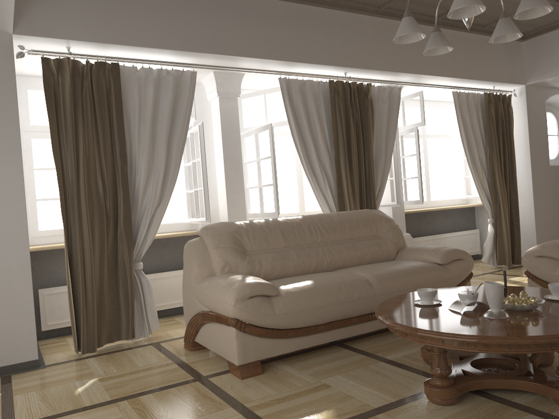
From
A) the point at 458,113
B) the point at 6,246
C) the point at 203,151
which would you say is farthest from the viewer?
the point at 458,113

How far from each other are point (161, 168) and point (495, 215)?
4.22 m

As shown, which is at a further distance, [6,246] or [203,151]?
[203,151]

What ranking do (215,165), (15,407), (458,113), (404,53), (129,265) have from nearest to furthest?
1. (15,407)
2. (129,265)
3. (215,165)
4. (404,53)
5. (458,113)

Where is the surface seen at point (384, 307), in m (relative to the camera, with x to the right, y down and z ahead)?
(0.57, 0.53, 2.64)

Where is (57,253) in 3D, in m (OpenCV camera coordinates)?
(-1.94, 0.39, 4.24)

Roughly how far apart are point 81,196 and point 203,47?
1562mm

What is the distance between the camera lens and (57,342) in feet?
13.1

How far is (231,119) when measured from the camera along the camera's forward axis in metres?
4.72

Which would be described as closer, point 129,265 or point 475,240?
point 129,265

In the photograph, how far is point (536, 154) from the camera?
6.31 m

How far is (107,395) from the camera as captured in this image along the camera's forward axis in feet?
8.90

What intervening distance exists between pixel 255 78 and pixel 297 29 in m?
0.68

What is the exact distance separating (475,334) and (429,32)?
14.0 feet

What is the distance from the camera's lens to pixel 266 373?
287 cm

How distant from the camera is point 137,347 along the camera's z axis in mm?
3655

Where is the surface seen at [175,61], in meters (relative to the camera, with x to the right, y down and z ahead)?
(-0.86, -1.22, 4.01)

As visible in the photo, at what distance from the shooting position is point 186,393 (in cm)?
265

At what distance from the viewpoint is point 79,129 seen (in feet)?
11.9

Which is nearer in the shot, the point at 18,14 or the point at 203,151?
the point at 18,14

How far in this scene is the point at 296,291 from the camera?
303 cm

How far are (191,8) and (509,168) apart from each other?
4433 millimetres

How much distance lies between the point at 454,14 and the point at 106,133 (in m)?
2.60
